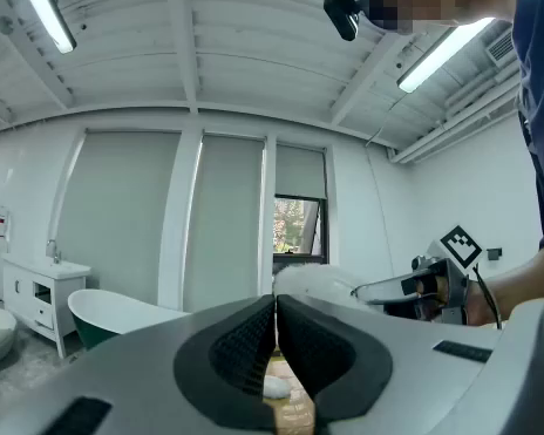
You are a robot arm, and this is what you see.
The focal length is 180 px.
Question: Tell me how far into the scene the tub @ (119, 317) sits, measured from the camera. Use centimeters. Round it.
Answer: 118 cm

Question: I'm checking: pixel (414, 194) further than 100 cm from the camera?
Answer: Yep

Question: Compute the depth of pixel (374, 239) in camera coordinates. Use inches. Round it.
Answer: 81 in

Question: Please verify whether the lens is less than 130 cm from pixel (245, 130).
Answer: Nope

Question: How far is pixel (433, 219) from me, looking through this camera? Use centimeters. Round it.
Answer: 213 cm

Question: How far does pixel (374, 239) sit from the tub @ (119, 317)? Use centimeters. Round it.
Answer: 286 cm

